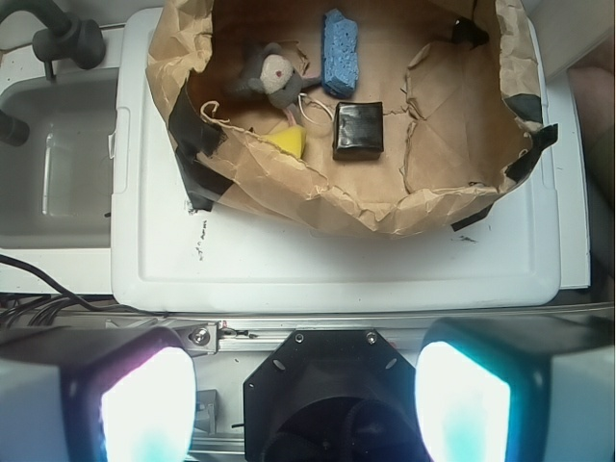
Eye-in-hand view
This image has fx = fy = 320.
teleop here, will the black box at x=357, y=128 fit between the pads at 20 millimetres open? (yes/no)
No.
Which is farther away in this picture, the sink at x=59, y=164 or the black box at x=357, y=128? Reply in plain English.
Between the sink at x=59, y=164 and the black box at x=357, y=128, the greater distance from the camera belongs to the sink.
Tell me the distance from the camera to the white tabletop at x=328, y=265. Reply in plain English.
From the lens, the white tabletop at x=328, y=265 is about 285 millimetres away.
